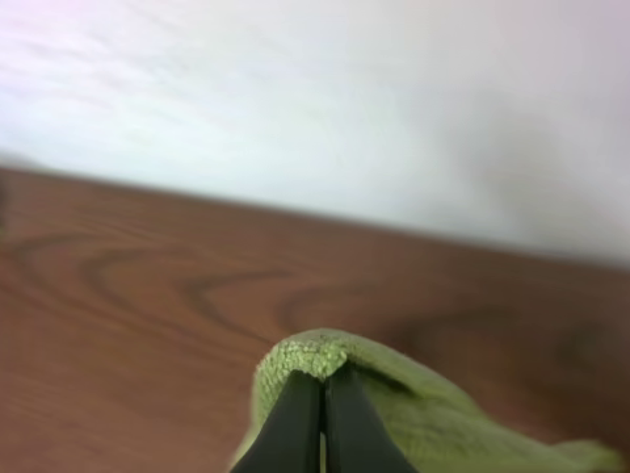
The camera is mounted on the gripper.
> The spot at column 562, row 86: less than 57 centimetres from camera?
Yes.
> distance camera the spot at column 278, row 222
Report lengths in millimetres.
443
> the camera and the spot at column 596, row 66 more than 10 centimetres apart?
Yes.
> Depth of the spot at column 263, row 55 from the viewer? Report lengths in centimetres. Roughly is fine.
33
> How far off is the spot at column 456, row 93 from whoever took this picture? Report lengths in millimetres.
308
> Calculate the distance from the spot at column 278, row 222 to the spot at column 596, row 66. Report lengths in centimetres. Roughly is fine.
29
